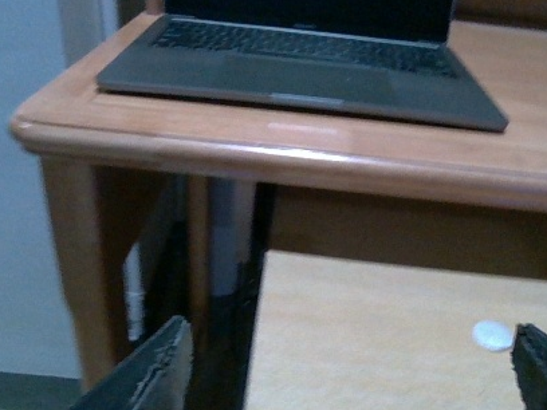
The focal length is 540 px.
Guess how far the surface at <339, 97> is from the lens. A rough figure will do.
about 38cm
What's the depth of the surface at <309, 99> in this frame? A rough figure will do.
about 37cm
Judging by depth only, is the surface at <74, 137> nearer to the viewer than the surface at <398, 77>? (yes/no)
yes
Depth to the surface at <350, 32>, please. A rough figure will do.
about 55cm
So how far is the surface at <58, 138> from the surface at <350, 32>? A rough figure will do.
about 33cm
